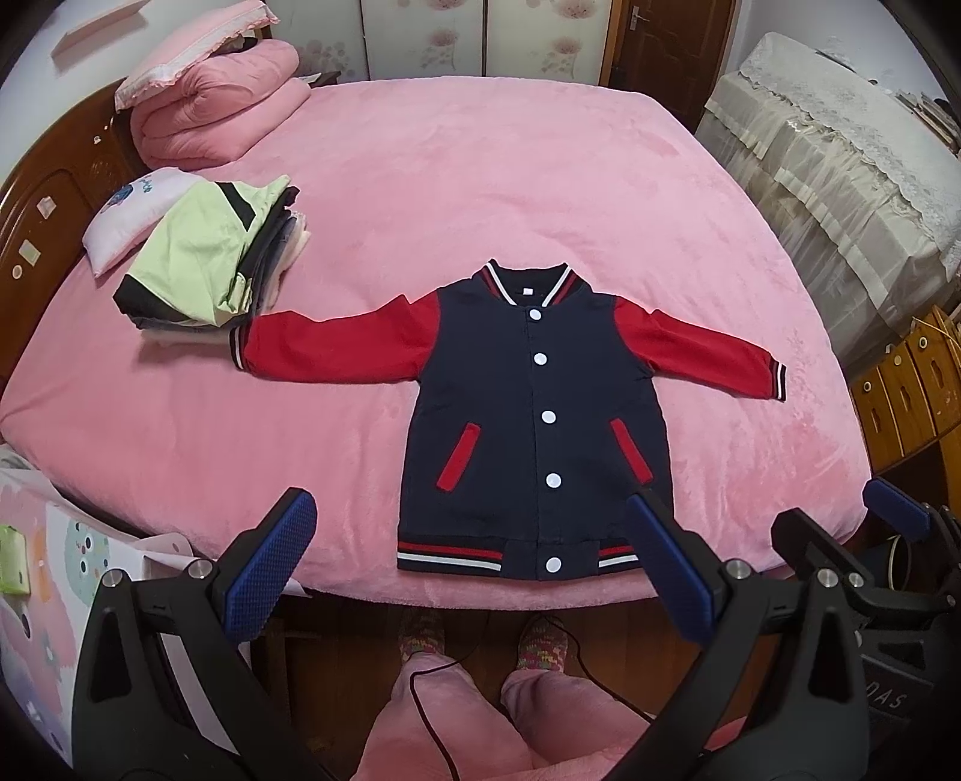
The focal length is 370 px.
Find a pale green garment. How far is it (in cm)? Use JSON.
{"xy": [188, 261], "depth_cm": 45.2}
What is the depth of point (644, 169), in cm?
82.2
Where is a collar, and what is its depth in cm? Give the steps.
Pixel: (555, 283)
Edge pixels: (483, 281), (577, 287)
Size in the image = √((577 - 483)² + (287 - 281)²) = 94 px
Real size ≈ 15.2 cm
Distance from the camera = focal length × real size / size in the image = 370 × 15.2 / 94 = 59.8 cm
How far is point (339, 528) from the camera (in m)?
0.40
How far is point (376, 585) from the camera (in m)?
0.38
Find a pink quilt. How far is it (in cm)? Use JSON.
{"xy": [421, 180], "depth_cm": 76.6}
